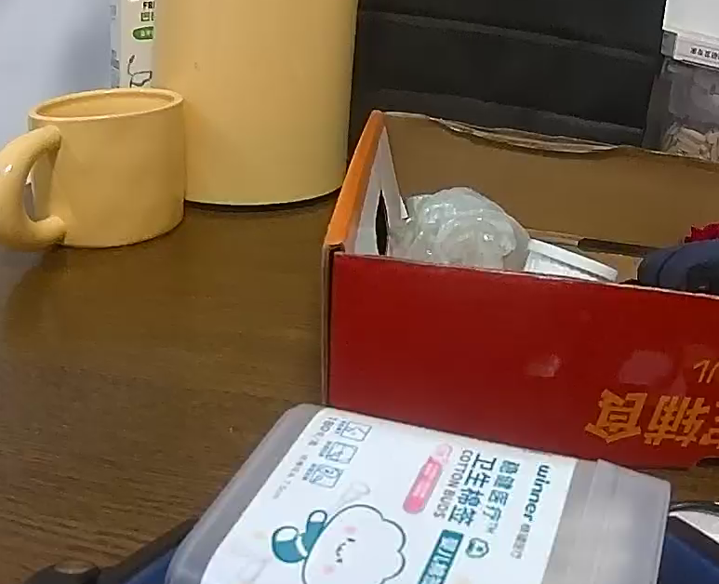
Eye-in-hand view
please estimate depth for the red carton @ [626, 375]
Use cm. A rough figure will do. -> 21 cm
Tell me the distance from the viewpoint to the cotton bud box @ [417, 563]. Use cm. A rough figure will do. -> 10 cm
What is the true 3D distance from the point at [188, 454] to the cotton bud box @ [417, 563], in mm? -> 142 mm
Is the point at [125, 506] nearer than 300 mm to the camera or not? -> Yep
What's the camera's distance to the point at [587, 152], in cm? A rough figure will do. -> 40 cm
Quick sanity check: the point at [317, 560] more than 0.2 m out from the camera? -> Nope
